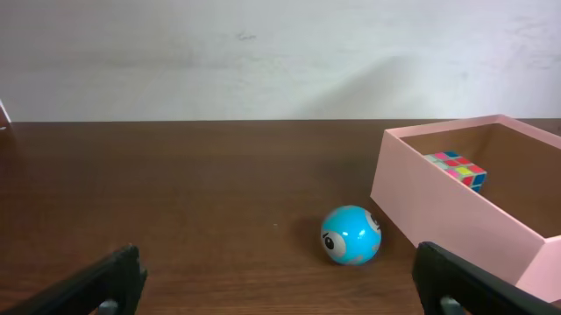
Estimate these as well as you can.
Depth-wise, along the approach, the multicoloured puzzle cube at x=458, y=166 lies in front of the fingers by 24 centimetres.
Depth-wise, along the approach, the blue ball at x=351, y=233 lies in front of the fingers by 14 centimetres.
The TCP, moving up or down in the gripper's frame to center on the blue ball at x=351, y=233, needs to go 11 centimetres down.
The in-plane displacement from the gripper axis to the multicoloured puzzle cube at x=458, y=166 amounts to 22 centimetres to the right and 9 centimetres down.
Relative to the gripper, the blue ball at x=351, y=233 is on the right.
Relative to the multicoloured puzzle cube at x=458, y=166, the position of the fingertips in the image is lower.
